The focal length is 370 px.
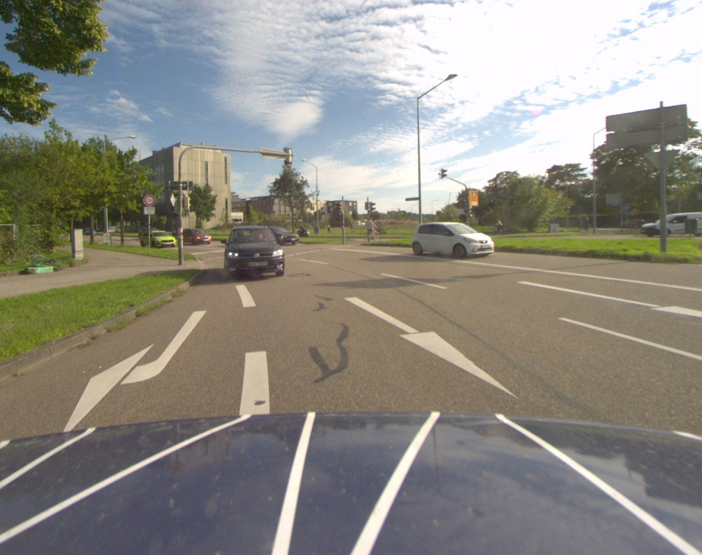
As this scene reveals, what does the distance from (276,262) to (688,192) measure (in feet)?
233

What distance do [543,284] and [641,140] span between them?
24.5ft

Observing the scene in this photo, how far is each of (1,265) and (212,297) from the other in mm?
13023

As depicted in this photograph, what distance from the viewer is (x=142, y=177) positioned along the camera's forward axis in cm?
2584

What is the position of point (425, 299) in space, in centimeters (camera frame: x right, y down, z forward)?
(155, 44, 835)

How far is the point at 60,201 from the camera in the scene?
21.5 m

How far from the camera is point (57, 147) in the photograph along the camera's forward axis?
66.4 ft

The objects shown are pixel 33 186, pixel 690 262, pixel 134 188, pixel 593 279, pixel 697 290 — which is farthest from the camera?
pixel 134 188

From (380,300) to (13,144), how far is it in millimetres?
27648

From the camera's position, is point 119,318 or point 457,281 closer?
point 119,318

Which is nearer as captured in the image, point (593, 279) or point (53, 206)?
point (593, 279)

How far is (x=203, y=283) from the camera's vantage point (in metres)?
11.3

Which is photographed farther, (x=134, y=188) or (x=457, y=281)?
(x=134, y=188)

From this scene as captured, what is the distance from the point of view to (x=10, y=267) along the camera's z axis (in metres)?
15.3

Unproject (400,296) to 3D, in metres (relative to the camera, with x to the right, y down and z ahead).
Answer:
(1.09, 0.39, 8.79)

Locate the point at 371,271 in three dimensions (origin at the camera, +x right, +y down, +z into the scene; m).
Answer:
(0.65, -0.24, 12.93)

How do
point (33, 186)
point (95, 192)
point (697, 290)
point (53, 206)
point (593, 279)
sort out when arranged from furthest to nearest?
point (95, 192) > point (53, 206) > point (33, 186) > point (593, 279) > point (697, 290)

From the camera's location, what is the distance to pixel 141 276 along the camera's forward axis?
41.0 feet

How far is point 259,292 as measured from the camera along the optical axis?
9490mm

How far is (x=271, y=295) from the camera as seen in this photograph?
9149 millimetres

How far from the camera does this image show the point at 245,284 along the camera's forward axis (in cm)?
1095

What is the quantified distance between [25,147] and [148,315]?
2519cm

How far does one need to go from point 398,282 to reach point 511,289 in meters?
2.84
